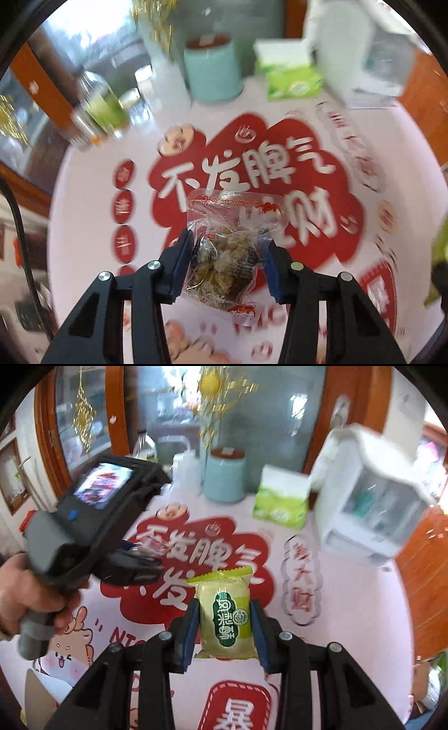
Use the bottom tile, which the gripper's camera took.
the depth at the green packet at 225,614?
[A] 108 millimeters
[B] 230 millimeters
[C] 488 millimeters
[A] 108 millimeters
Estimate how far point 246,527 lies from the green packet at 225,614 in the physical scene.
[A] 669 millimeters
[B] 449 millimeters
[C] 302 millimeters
[C] 302 millimeters
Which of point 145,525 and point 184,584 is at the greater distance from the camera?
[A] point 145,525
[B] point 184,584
[A] point 145,525
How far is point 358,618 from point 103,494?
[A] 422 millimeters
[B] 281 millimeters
[A] 422 millimeters
